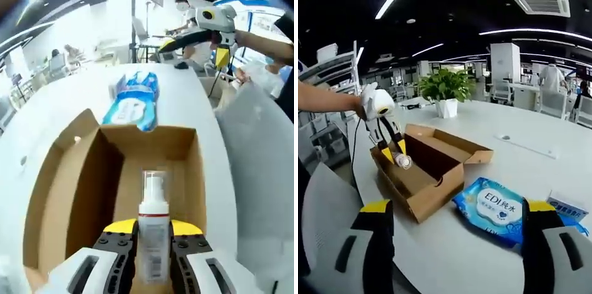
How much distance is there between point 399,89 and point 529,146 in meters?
6.338

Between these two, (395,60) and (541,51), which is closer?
(541,51)

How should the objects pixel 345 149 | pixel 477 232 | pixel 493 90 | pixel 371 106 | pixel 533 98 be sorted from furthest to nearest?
pixel 493 90
pixel 533 98
pixel 345 149
pixel 371 106
pixel 477 232

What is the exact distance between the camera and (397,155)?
329 mm

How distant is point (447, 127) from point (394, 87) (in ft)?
20.259

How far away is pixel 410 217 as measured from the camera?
286 mm

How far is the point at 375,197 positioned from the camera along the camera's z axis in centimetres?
34.7

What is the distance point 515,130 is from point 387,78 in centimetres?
709.0

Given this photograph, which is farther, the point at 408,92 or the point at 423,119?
the point at 408,92

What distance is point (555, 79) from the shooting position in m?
1.571

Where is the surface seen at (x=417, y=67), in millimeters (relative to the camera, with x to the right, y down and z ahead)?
(-1563, -4184, 6067)

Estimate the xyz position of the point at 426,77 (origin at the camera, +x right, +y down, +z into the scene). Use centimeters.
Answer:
(-12.8, -43.9, 76.1)

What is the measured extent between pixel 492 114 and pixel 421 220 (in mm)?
798

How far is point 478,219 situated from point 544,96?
2115 mm

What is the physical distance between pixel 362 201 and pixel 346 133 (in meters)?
0.950

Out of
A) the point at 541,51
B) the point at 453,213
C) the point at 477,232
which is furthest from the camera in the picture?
the point at 541,51

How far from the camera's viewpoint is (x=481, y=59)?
527.1 centimetres

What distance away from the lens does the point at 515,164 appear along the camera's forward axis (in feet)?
1.318

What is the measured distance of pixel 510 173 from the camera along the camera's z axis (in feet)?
1.218

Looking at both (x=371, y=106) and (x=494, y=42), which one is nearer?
(x=371, y=106)

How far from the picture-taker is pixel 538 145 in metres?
0.469

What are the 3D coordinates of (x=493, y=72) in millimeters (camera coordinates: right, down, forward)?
(2079, -3326, 4919)

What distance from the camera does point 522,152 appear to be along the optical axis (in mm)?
447
